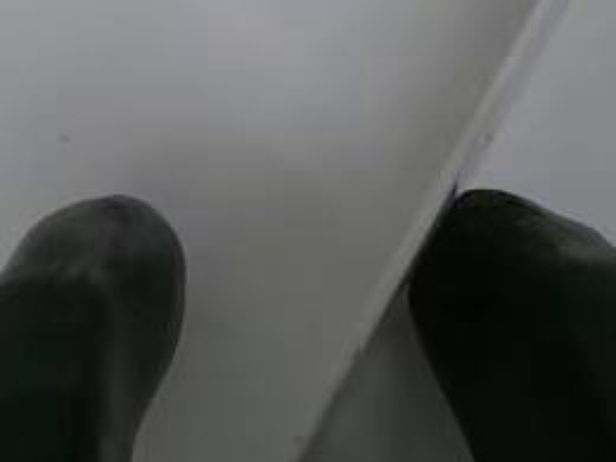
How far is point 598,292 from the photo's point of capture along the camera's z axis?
7.5cm

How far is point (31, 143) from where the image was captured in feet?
0.42

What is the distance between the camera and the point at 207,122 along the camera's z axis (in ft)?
0.41

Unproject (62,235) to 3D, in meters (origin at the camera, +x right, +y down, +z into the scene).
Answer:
(-0.021, 0.000, 0.082)

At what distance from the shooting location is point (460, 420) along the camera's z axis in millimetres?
90

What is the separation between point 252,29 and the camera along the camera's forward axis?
132 mm

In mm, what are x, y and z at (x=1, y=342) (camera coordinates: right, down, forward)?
(-22, 8, 67)

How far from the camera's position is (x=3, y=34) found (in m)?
0.14

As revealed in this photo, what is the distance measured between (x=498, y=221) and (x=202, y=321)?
37mm

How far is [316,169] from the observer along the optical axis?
0.12 meters

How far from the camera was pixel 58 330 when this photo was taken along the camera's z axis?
68 mm

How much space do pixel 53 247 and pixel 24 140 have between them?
0.05 m

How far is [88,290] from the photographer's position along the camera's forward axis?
7.3cm

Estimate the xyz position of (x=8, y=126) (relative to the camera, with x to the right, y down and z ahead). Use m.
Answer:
(-0.041, -0.014, 0.129)
